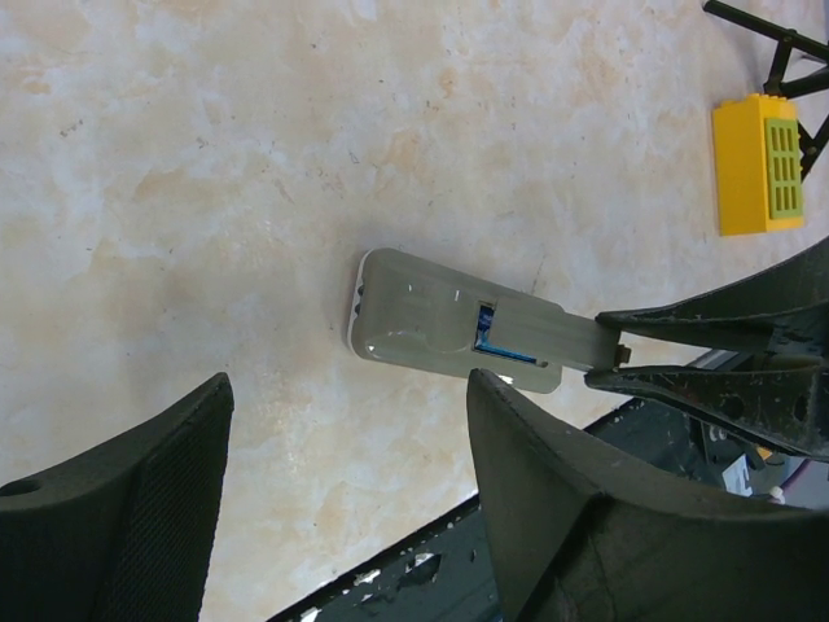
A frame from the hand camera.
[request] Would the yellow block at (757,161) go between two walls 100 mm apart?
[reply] yep
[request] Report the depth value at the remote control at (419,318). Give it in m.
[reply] It's roughly 0.242 m from the lens.
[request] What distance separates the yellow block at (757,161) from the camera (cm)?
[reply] I'd say 40.3 cm.
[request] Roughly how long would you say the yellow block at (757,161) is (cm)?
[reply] Estimated 10.1 cm.
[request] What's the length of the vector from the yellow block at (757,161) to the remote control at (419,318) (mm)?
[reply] Somewhere around 330 mm.
